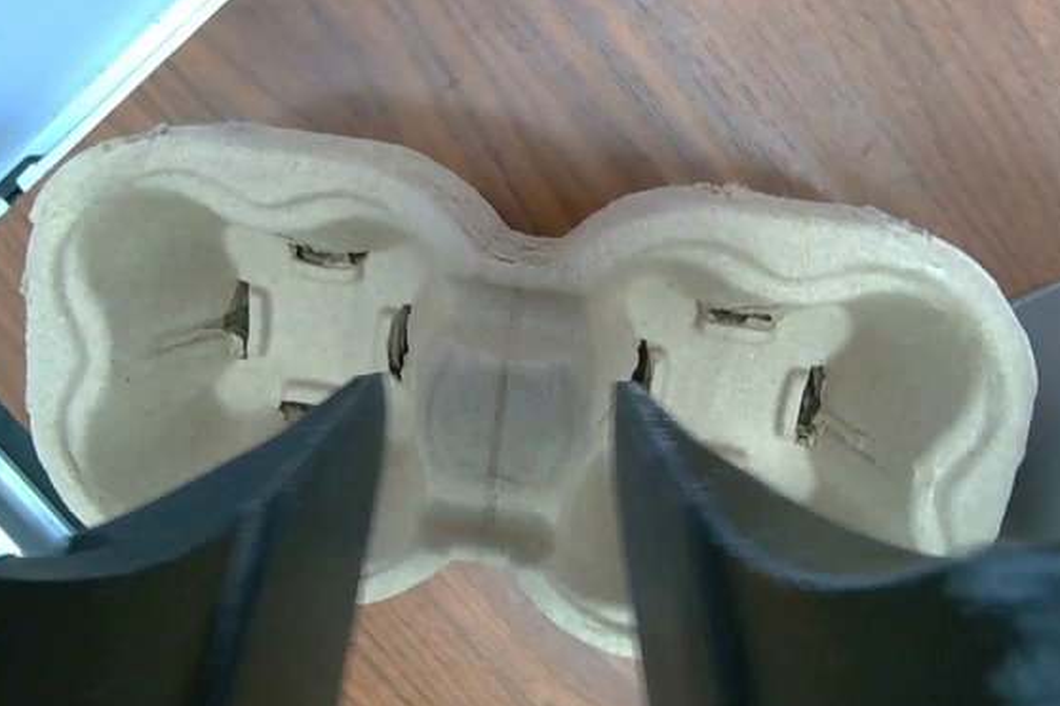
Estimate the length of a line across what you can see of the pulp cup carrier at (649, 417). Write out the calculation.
Real size ≈ 20.1 cm
Endpoints: (28, 338), (1019, 464)
Size in pixels = sqrt((1019 - 28)^2 + (464 - 338)^2) = 999 px
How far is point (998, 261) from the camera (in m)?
0.209
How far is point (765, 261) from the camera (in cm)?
13.5
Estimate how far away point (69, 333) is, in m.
0.155
